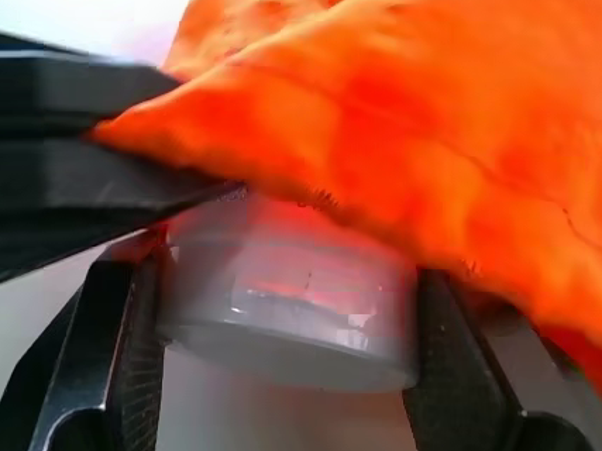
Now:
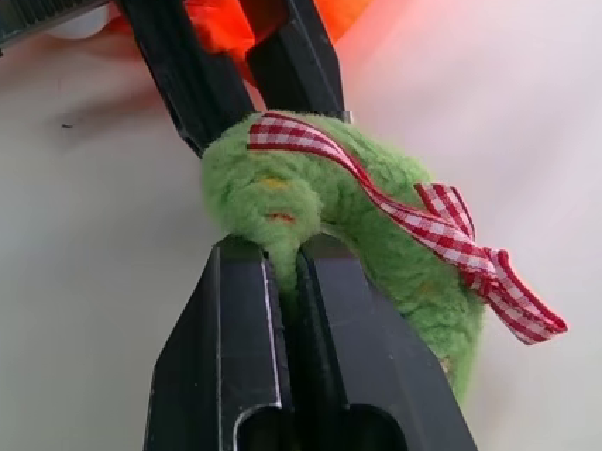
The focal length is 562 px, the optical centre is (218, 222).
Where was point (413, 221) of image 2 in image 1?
out of view
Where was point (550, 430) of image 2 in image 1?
out of view
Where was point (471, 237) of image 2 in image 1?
out of view
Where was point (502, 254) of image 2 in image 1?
out of view
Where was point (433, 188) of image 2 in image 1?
out of view
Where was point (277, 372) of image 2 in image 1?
on the gripper
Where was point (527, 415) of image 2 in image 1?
out of view
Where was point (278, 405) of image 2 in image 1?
on the gripper
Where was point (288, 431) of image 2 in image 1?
on the gripper
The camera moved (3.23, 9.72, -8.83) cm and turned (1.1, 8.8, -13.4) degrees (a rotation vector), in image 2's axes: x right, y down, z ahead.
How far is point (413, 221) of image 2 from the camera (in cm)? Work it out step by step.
In image 1: out of view, so can't triangulate
Depth: about 9.7 cm
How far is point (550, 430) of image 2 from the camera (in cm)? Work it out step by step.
In image 1: out of view, so can't triangulate
Depth: about 12.2 cm
